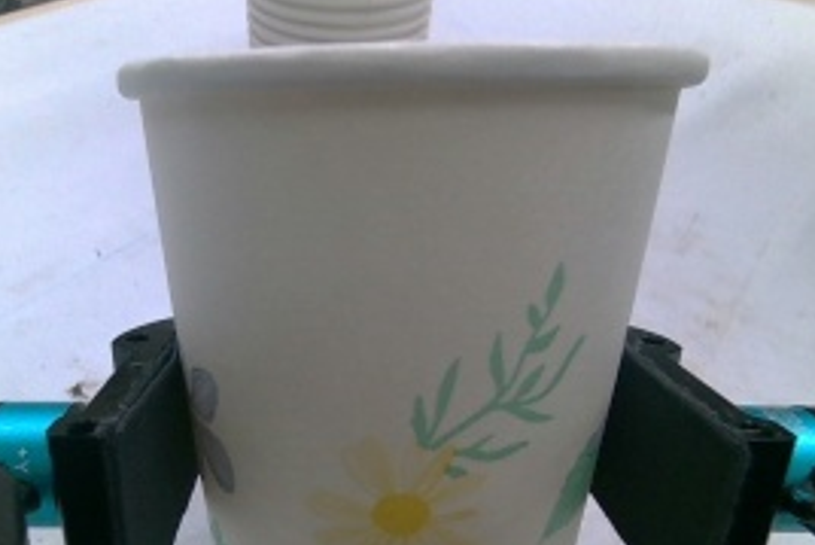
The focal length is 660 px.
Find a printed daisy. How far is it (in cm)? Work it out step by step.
Pixel: (396, 522)
Edges: (314, 513), (475, 513)
Span in pixels = 475 - 314 = 161 px
Real span ≈ 1.7 cm
Distance = focal length × real span / span in pixels = 660 × 1.7 / 161 = 7.0 cm
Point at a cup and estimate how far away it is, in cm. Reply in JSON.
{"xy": [405, 187], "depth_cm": 5.6}
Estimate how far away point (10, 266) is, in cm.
19.9
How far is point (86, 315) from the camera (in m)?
0.18
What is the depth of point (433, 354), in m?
0.06
